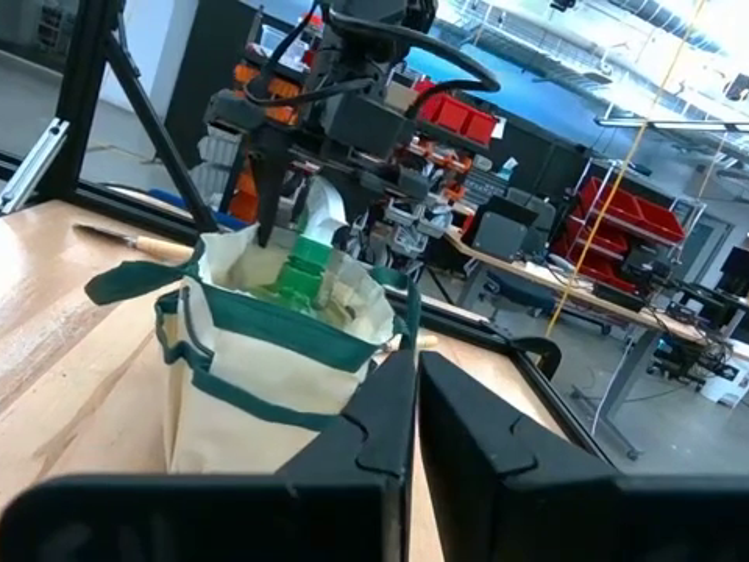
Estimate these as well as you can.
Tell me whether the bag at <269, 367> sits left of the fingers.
yes
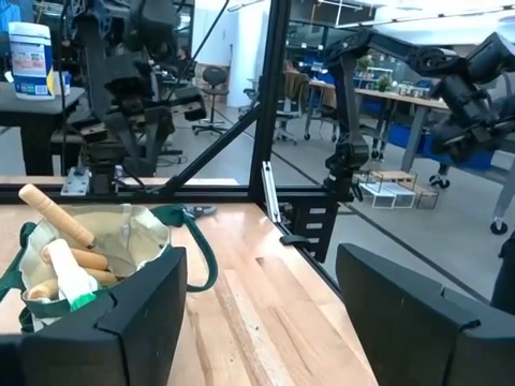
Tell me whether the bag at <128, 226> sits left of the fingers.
yes
